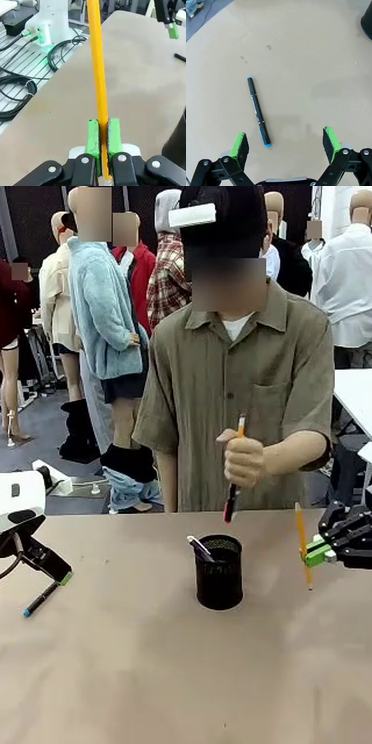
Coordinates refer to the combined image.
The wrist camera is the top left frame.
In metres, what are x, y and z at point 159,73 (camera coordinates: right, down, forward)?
(0.162, -0.046, 0.481)

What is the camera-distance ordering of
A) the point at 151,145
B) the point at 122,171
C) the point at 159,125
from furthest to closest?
the point at 159,125 > the point at 151,145 > the point at 122,171

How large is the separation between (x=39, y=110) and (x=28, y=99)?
0.202 m

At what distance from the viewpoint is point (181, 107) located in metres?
0.400

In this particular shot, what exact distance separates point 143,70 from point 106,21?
286 mm

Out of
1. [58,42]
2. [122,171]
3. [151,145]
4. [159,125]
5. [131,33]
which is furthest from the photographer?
[58,42]

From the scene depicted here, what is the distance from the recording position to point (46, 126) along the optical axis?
34.6cm

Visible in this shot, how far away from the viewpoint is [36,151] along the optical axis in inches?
12.15

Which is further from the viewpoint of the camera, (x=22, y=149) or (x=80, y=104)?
(x=80, y=104)

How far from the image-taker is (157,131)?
0.354 meters

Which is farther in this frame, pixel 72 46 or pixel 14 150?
pixel 72 46

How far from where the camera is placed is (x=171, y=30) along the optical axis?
0.420 m

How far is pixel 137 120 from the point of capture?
0.370 meters

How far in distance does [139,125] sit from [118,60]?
20.3cm

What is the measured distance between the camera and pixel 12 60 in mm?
704

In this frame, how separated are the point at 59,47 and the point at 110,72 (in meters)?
0.347

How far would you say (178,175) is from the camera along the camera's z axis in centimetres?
8.2

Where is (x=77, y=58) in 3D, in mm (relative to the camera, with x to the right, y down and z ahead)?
(-39, -84, 500)

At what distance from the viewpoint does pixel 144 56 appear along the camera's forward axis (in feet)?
1.747

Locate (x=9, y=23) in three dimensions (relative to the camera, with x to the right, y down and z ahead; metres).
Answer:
(-0.360, -0.293, 0.795)

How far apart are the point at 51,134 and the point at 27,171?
7.7cm

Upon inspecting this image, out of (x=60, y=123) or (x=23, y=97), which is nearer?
(x=60, y=123)

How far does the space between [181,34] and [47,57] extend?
19.06 inches
